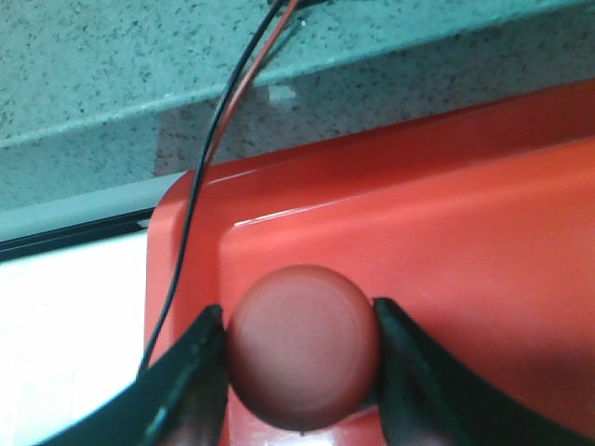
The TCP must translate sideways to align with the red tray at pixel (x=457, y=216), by 7.1cm to the right.
